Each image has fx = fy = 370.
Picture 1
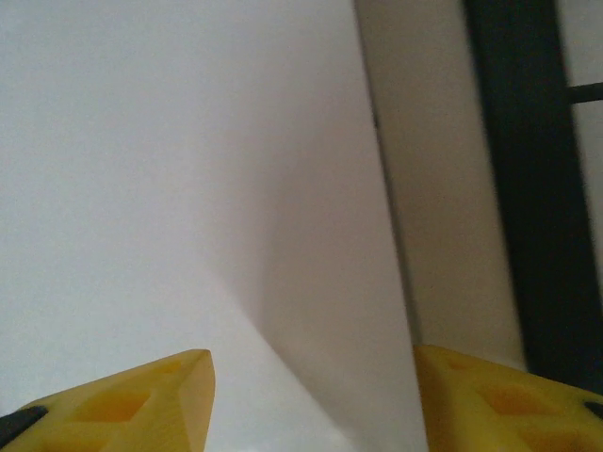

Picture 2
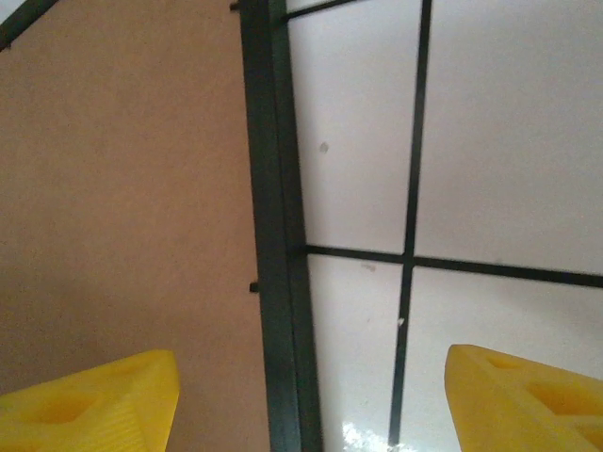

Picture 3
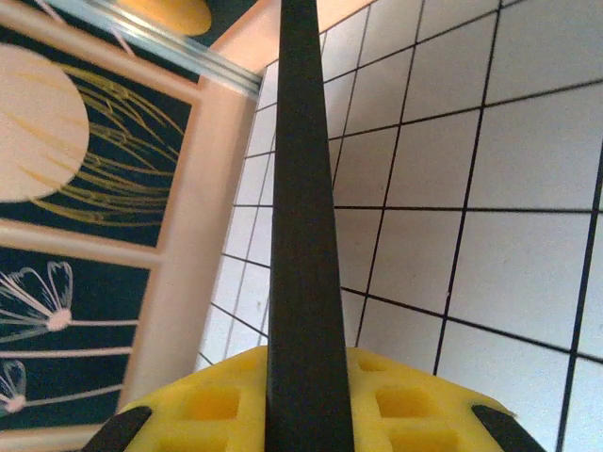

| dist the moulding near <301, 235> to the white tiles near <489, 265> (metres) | 0.275 |
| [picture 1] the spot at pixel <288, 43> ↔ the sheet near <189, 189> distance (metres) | 0.066 |
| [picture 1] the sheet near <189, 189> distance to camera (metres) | 0.147 |
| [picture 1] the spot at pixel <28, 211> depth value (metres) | 0.201 |
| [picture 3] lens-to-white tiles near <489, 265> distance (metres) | 0.311 |
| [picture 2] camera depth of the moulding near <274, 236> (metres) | 0.147 |
